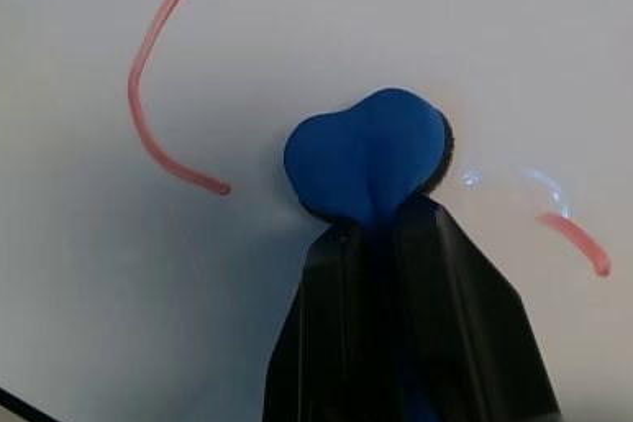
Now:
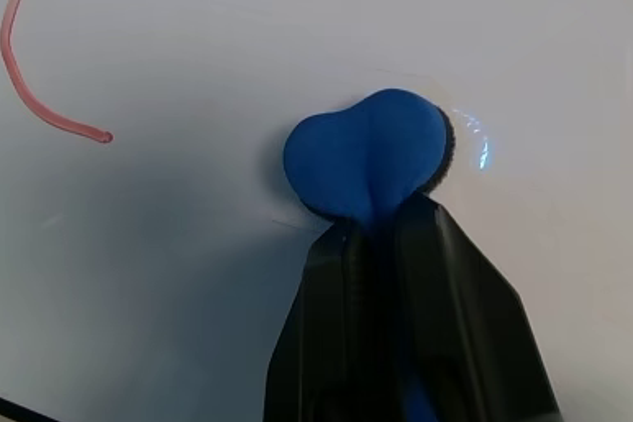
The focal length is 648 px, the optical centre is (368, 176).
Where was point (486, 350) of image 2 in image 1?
on the gripper
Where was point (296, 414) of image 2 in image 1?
on the gripper
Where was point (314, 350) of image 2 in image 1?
on the gripper
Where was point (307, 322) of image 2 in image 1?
on the gripper
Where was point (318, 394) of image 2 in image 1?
on the gripper
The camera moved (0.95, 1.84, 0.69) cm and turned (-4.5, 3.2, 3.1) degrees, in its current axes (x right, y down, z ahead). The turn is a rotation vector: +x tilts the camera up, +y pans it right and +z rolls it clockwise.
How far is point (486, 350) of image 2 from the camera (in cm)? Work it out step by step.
In image 1: it moves with the camera, so can't triangulate
Estimated depth ≈ 8.4 cm
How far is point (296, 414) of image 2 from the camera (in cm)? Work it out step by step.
In image 1: it moves with the camera, so can't triangulate
Estimated depth ≈ 8.6 cm
